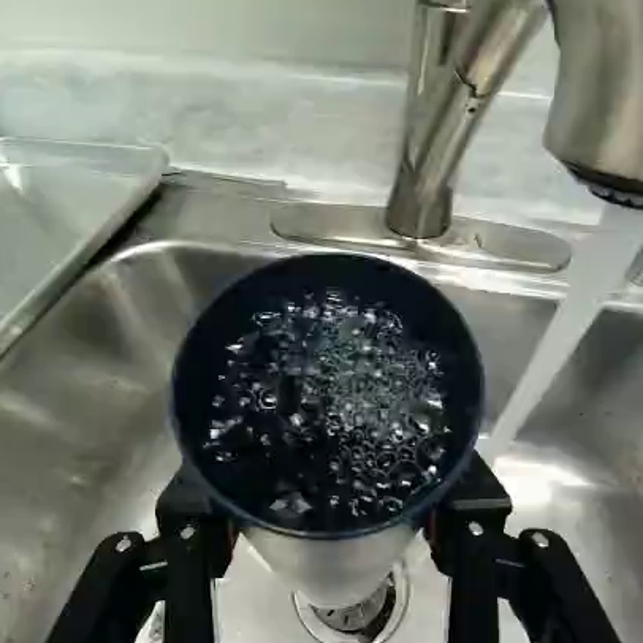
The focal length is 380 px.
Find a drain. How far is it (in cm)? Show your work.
Position in the image: (357, 627)
Opposite edges: (305, 628), (407, 600)
Span in pixels = sqrt((407 - 305)**2 + (628 - 600)**2) = 106 px
Actual span ~ 10.1 cm
Distance from the camera = focal length * actual span / span in pixels = 380 * 10.1 / 106 = 36.2 cm
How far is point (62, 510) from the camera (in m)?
0.33
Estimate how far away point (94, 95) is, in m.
0.38
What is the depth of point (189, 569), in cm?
11.2
